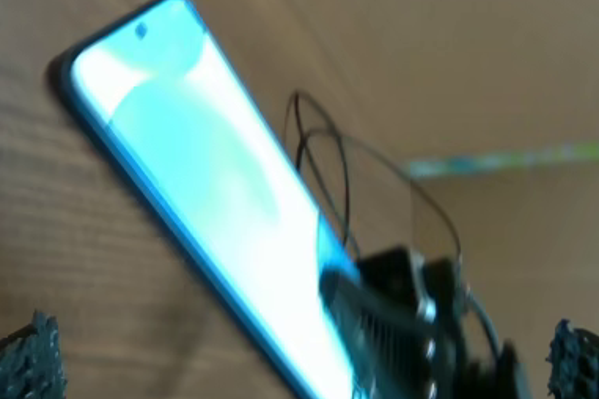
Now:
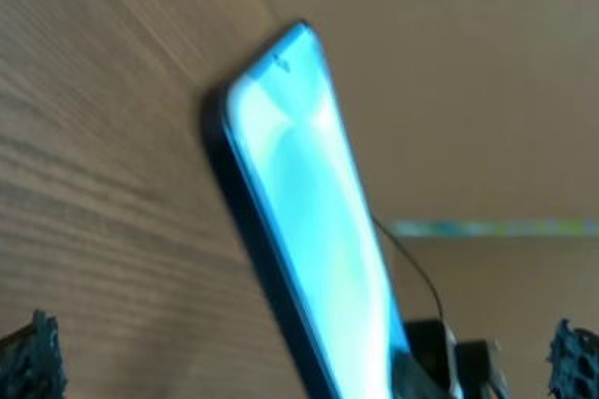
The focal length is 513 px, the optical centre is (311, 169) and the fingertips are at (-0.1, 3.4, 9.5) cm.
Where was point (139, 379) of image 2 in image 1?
[165, 326]
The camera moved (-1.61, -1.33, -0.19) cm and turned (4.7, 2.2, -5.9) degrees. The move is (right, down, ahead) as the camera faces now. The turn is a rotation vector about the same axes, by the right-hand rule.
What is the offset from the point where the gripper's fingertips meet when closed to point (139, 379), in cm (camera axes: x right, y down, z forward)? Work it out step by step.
Same point in image 1: (165, 326)
Lens distortion: small
Corrected for the turn = (165, 326) rotated by (-4.7, -2.2, 5.9) degrees = (121, 358)
Parallax in y = 358 - 379 = -21 px
Pixels from centre = 358 - 169 = 189 px
Depth = (focal length × move down - pixels from centre × move ahead) / parallax = (513 × (-1.33) - 189 × (-0.19)) / (-21) = (-682.29 - (-35.91)) / (-21) = -646.38 / (-21) = 30.8 cm
Right of the camera = (x - centre x) × depth / focal length = (139 - 311) × 30.8 / 513 = -10.3 cm
Down from the camera = (y - centre y) × depth / focal length = (379 - 169) × 30.8 / 513 = 12.6 cm
From the fingertips = (right, down, depth) - fingertips = (-10.3, 12.6, 30.8) - (-0.1, 3.4, 9.5) = (-10.2, 9.2, 21.3) cm
Would closing now pinch that exact spot? no
